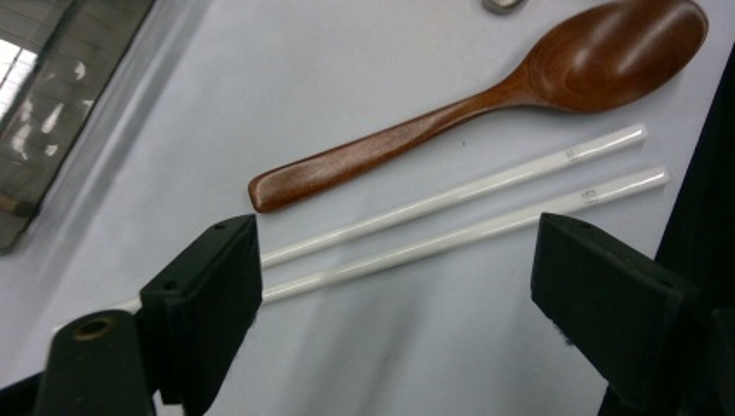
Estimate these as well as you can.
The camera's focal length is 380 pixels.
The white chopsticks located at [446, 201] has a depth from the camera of 15.1 centimeters.
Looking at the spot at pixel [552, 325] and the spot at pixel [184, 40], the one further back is the spot at pixel [184, 40].
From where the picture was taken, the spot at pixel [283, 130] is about 16.0 centimeters away.
